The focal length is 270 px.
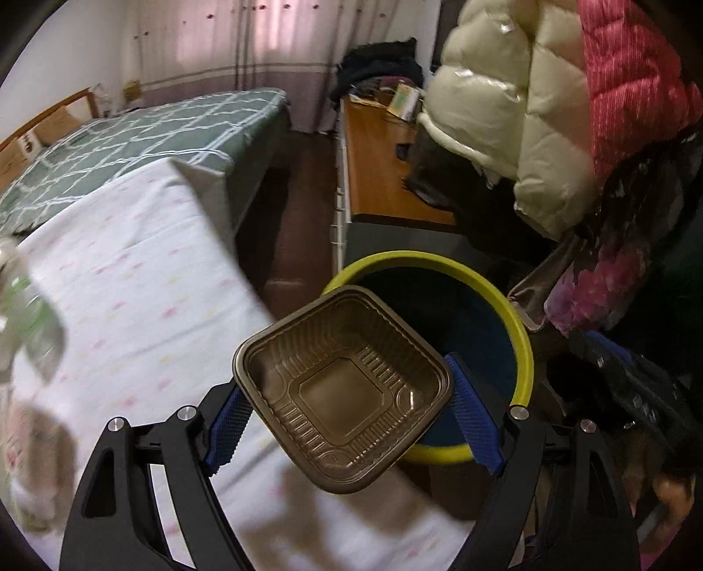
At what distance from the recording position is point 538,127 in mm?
198

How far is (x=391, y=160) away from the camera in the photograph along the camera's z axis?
0.821 m

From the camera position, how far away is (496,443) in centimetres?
6.0

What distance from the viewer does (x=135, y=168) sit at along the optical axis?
2.190ft

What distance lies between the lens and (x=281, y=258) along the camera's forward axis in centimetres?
136.4

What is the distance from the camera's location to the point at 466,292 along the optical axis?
32.0 centimetres

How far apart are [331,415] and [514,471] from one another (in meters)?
0.081

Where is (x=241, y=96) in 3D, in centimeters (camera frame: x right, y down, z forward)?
(-73.0, -131.2, 139.0)

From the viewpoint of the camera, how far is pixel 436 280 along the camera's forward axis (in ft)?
1.083

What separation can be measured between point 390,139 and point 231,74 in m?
2.261

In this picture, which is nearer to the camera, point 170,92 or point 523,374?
point 523,374

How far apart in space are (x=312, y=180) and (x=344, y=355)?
2.000 m

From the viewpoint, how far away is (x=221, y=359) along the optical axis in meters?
0.158

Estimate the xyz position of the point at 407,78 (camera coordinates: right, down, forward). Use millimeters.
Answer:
(430, -1546, 1506)

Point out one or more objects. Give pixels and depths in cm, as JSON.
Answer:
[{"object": "brown plastic food tray", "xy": [342, 391], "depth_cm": 11.8}, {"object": "wooden desk", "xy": [378, 167], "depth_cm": 77.0}, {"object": "green quilt", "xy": [153, 136], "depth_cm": 91.4}, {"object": "round bin", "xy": [523, 342], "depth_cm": 25.2}, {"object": "white sheet", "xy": [132, 285], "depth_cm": 17.9}]

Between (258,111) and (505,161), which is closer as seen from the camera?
(505,161)

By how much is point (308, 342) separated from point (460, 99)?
0.349 meters
